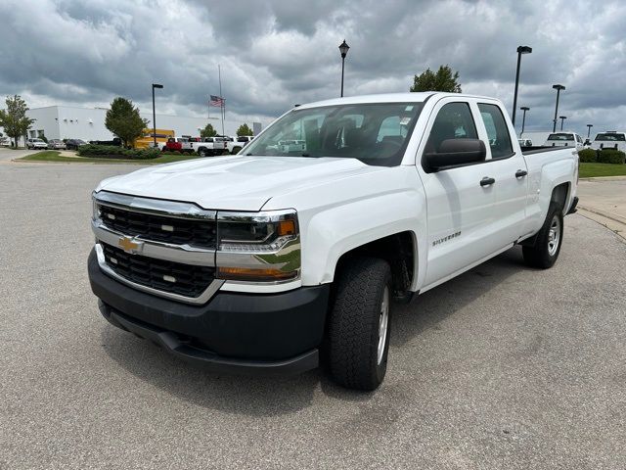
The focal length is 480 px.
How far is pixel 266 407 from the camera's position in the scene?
2.80 meters

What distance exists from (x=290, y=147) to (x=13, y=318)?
8.97ft

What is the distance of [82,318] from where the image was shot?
4066mm

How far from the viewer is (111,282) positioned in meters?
2.98

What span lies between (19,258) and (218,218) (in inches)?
189

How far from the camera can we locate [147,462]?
2332mm

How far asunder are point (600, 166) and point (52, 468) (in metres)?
30.3

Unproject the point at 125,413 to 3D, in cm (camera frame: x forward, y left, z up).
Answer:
(272, 106, -101)

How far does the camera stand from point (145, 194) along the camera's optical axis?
266cm

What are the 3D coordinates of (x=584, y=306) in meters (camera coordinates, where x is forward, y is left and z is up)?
(4.53, -2.56, -0.68)

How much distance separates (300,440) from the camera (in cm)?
251

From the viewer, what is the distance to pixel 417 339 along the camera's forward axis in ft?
12.3

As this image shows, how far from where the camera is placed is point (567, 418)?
8.93 ft

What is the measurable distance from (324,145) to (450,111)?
108cm

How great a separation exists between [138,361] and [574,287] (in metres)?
4.41

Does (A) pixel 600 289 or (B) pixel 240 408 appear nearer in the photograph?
(B) pixel 240 408

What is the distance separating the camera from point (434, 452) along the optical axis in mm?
2422

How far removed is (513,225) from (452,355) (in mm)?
1711

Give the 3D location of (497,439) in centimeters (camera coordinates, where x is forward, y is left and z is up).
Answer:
(254, -97, -108)

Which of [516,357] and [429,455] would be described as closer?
[429,455]

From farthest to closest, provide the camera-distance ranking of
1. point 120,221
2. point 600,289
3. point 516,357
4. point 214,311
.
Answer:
1. point 600,289
2. point 516,357
3. point 120,221
4. point 214,311

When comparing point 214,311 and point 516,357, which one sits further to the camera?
point 516,357

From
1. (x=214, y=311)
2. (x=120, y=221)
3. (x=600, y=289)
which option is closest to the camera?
(x=214, y=311)
